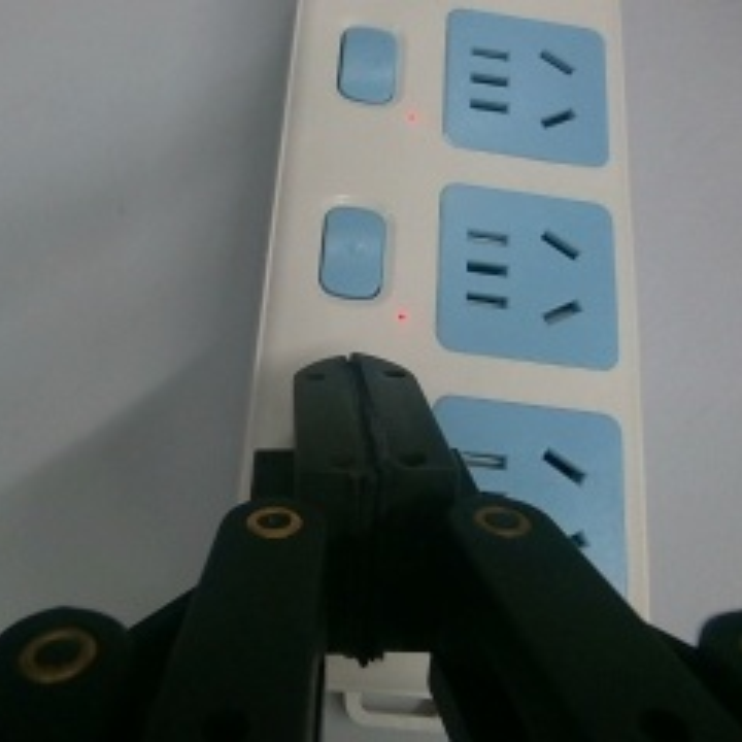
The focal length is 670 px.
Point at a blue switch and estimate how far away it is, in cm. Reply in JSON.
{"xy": [353, 224], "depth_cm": 12.4}
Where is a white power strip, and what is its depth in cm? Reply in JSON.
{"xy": [449, 270], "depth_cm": 12.3}
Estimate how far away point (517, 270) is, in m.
0.124
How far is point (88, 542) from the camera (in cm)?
13.3
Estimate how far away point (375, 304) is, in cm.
12.0
